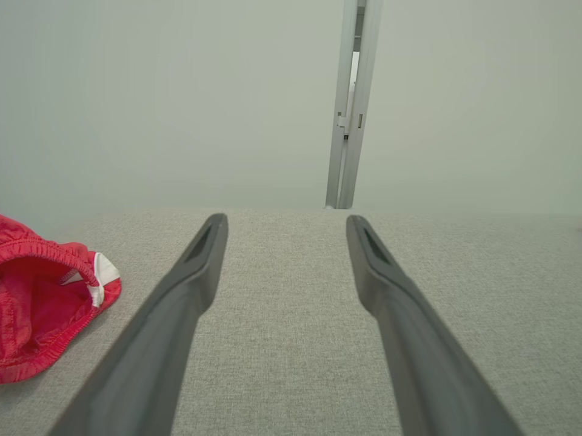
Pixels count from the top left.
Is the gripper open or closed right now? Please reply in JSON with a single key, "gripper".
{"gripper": "open"}
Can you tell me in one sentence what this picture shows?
Two grey gripper fingers reach over a plain grey fabric-like surface, with a crumpled red cloth item at the left and a pale wall with a metal upright behind.
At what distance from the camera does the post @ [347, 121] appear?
774 millimetres
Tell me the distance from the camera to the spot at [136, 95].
714 millimetres
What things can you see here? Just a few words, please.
Gripper fingers, red cloth item, grey surface, pale wall, metal upright
